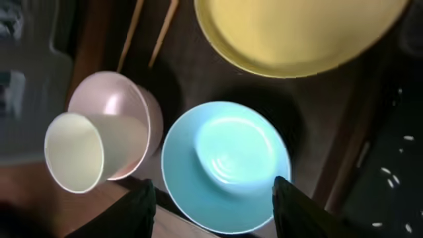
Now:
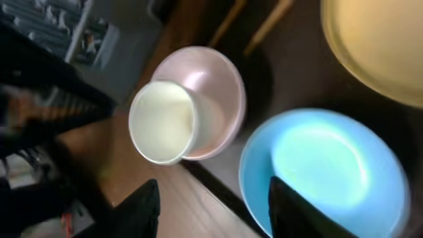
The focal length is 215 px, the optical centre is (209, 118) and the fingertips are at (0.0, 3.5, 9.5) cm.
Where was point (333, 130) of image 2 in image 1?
[237, 116]
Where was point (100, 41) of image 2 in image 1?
[7, 90]
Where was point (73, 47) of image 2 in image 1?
out of view
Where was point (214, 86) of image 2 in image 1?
[130, 106]
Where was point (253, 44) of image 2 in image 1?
[154, 56]
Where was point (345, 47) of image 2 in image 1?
[222, 36]
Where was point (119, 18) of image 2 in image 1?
[20, 64]
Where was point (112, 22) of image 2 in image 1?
[14, 68]
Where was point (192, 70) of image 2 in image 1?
[104, 96]
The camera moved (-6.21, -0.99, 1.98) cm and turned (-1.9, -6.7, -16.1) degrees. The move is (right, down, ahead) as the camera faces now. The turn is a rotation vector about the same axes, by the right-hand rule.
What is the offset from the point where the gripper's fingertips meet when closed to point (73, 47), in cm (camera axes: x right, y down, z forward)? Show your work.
Same point in image 1: out of view, so can't triangulate
Depth by eye ≈ 23.6 cm
Right of the camera ≈ -15.1 cm
Down from the camera ≈ -7.8 cm
From the fingertips = (right, down, depth) - fingertips = (-15.1, -7.8, 23.6) - (0.0, 3.5, 9.5) = (-15.1, -11.3, 14.1) cm
Between the fingers? no
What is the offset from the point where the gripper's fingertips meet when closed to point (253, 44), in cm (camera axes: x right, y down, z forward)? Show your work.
Same point in image 1: (154, 56)
Lens distortion: small
With the camera's turn undone = (154, 56) rotated by (1.9, 6.7, 16.1) degrees = (199, 40)
Shift in x = 199 - 253 = -54 px
Pixels from centre = 199 - 209 = -10 px
Depth = (focal length * move right - pixels from centre * move ahead) / shift = (215 * (-6.21) - (-10) * 1.98) / (-54) = (-1335.15 - (-19.8)) / (-54) = -1315.35 / (-54) = 24.4 cm
Right of the camera = (x - centre x) * depth / focal length = (253 - 209) * 24.4 / 215 = 5.0 cm
Down from the camera = (y - centre y) * depth / focal length = (44 - 118) * 24.4 / 215 = -8.4 cm
From the fingertips = (right, down, depth) - fingertips = (5.0, -8.4, 24.4) - (0.0, 3.5, 9.5) = (5.0, -11.9, 14.9) cm
Between the fingers? no
